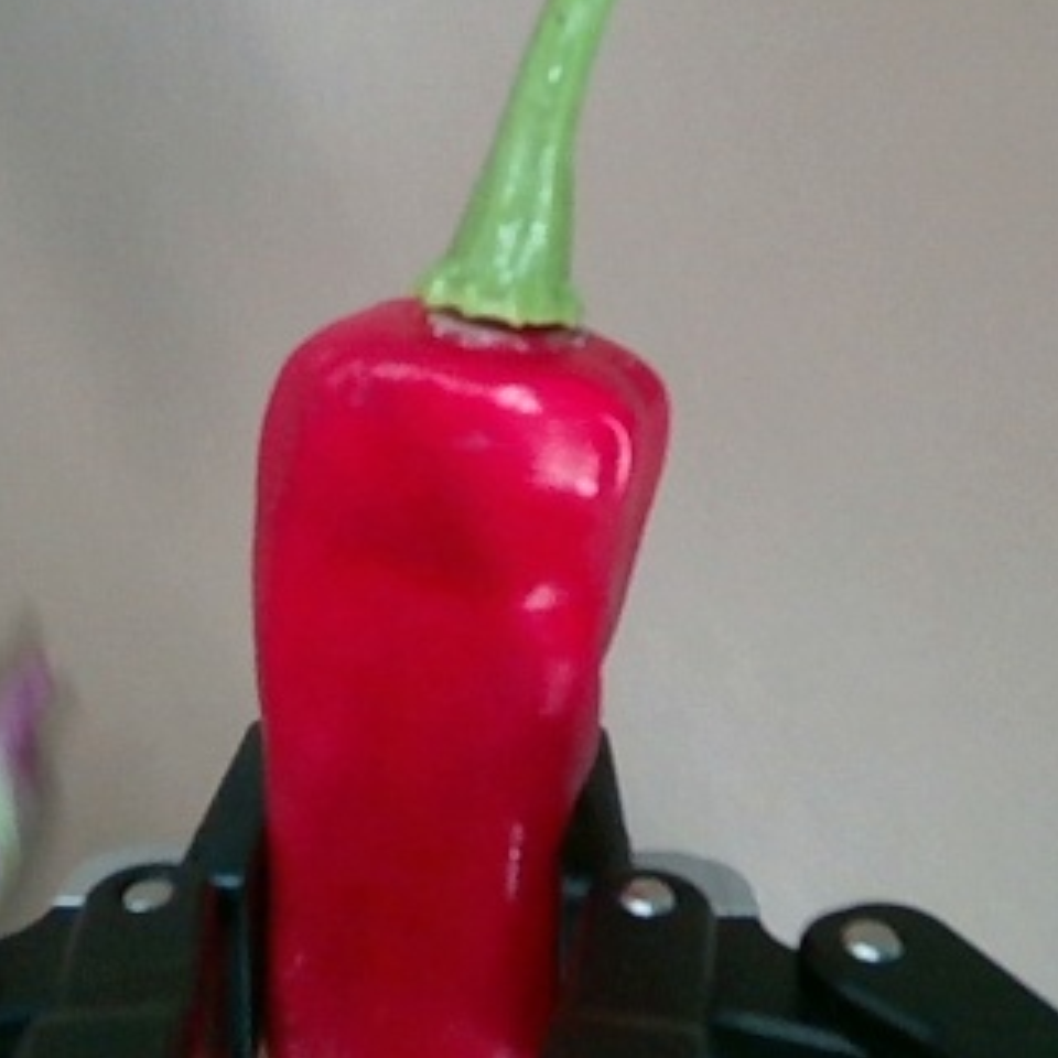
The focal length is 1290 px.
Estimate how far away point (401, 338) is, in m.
0.113
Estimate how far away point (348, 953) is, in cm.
12.2
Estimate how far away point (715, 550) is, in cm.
40.1
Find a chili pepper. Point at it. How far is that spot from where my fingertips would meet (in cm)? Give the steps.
Where the fingertips would meet: pixel (425, 849), depth ~ 16.4 cm
Chili pepper: pixel (464, 447), depth ~ 11.0 cm
Ahead = object depth - fingertip depth = 11.0 - 16.4 = -5.4 cm
Right of the fingertips ~ 0.7 cm
Down from the fingertips ~ -5.5 cm
Straight-line distance = sqrt(ahead**2 + right**2 + down**2) = sqrt((-5.4)**2 + 0.7**2 + (-5.5)**2) = 7.7 cm
